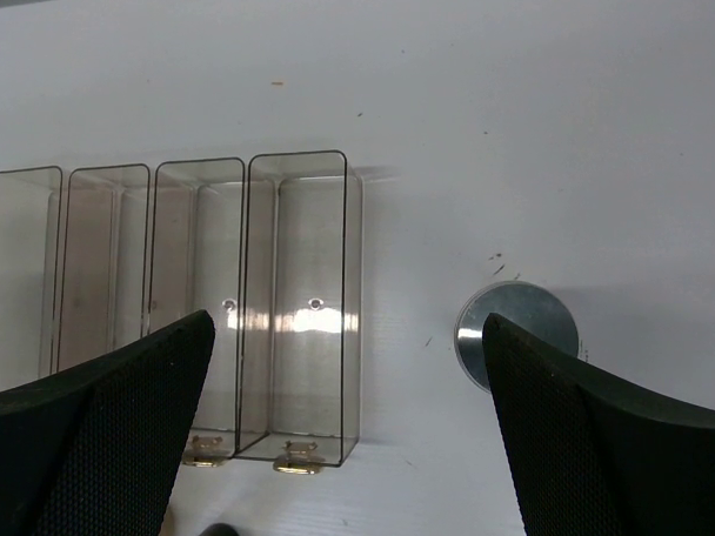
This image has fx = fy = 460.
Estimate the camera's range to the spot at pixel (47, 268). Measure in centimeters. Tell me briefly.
From where the picture was taken, the spot at pixel (47, 268) is about 45.5 centimeters away.
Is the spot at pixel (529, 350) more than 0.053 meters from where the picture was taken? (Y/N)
Y
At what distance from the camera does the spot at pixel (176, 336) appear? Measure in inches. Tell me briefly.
The distance from the camera to the spot at pixel (176, 336) is 4.8 inches.
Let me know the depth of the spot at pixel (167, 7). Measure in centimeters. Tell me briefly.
The spot at pixel (167, 7) sits 45.9 centimeters from the camera.
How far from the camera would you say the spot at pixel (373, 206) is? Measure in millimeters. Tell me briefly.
Measured from the camera, the spot at pixel (373, 206) is 395 millimeters away.
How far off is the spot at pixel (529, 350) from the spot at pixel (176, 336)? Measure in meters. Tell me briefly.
Straight-line distance, the spot at pixel (176, 336) to the spot at pixel (529, 350): 0.090 meters.
